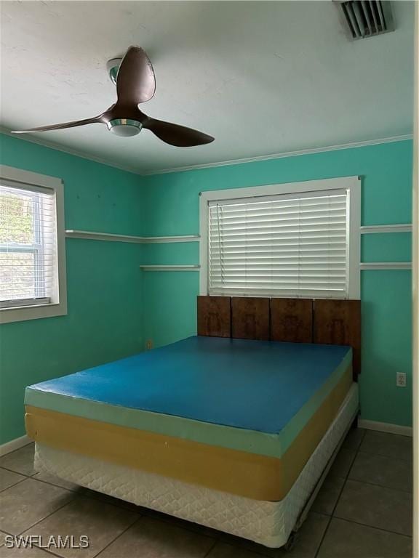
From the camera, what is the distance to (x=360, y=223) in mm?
3402

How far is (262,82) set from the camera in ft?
7.58

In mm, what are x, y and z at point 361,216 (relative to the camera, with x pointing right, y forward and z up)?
(1262, 3398, 515)

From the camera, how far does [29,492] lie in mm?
2482

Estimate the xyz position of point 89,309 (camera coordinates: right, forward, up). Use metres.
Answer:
(-1.10, 3.74, -0.28)

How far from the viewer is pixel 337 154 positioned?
11.5 ft

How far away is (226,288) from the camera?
4059 millimetres

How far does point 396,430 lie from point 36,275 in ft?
10.4

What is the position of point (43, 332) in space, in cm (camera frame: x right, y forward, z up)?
(-134, 330, -43)

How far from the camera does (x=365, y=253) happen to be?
3.40m

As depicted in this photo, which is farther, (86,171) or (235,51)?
(86,171)

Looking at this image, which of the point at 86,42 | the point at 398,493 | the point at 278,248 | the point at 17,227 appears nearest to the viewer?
the point at 86,42

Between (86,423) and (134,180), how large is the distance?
283 cm

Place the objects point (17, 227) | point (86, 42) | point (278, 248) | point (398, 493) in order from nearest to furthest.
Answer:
point (86, 42) < point (398, 493) < point (17, 227) < point (278, 248)

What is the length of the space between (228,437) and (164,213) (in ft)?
9.68

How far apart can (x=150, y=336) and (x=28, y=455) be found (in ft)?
5.67

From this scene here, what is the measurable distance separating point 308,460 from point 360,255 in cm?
189

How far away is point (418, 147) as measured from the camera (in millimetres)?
622

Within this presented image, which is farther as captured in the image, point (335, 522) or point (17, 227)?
point (17, 227)

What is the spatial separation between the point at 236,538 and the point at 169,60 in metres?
2.43

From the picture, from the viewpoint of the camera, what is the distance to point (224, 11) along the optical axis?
168 centimetres

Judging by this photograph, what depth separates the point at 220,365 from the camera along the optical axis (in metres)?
2.87
